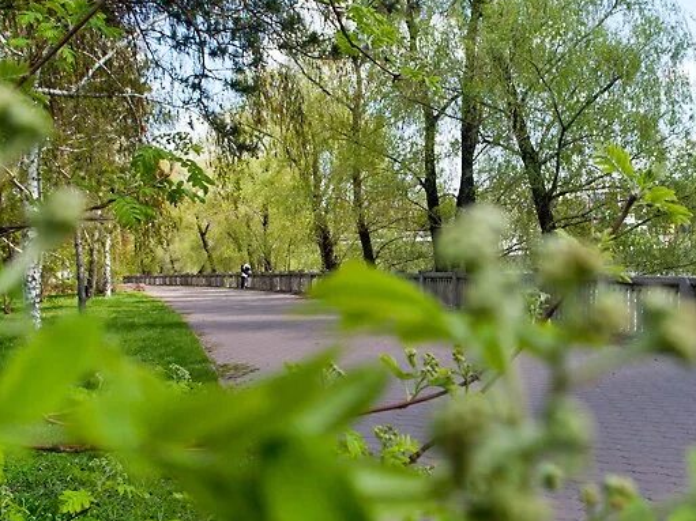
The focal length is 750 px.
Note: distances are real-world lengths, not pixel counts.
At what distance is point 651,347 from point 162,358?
13258 mm

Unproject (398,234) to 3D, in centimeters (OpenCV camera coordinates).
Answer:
(176, -89, 2557)

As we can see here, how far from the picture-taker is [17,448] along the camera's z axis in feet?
1.56

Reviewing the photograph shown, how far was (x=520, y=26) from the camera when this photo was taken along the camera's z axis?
15.8 meters

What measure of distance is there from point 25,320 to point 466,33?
17.7 m

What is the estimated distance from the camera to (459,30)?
57.5ft

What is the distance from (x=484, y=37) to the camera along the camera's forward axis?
1602 cm

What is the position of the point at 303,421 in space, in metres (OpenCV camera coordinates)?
(-0.02, 0.07, 0.32)

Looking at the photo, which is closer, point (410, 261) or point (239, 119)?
point (239, 119)

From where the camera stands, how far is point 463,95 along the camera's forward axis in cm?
1683

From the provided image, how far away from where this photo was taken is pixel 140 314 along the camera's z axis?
24.4 m

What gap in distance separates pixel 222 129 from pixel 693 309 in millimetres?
7577

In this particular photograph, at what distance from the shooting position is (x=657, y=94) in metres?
15.7

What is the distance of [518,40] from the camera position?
15.8 meters

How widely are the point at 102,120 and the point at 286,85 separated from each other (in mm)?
4119

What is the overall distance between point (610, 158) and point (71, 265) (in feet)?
79.3

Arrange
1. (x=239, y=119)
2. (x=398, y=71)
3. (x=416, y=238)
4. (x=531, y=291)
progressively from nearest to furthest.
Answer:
(x=531, y=291) < (x=398, y=71) < (x=239, y=119) < (x=416, y=238)

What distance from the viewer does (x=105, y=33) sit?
3270mm

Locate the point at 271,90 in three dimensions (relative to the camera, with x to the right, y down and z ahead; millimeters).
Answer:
(-873, -1997, 8876)

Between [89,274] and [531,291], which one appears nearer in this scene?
[531,291]

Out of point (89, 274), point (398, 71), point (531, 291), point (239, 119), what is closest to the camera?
point (531, 291)

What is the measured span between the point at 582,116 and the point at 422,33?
4057 millimetres

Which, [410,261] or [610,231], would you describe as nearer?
[610,231]
